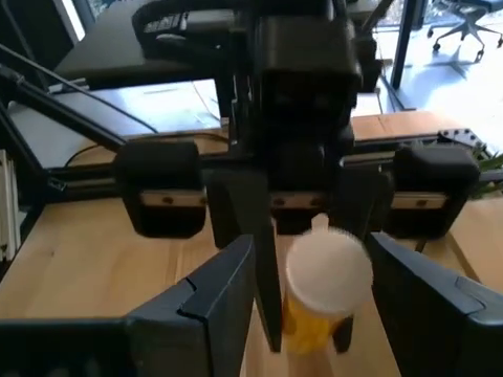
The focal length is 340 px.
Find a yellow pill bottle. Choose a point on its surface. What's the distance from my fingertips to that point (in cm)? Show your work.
Where the fingertips would meet: pixel (318, 246), depth ≈ 10.9 cm
Yellow pill bottle: pixel (327, 266), depth ≈ 10.3 cm
Forward = object depth - fingertip depth = 10.3 - 10.9 = -0.6 cm
Right of the fingertips ≈ 0.2 cm
Down from the fingertips ≈ 0.5 cm
Straight-line distance = sqrt(forward^2 + right^2 + down^2) = sqrt((-0.6)^2 + 0.2^2 + 0.5^2) = 0.8 cm
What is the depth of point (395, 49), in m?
2.62
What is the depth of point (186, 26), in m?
0.77
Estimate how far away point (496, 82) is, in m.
2.58
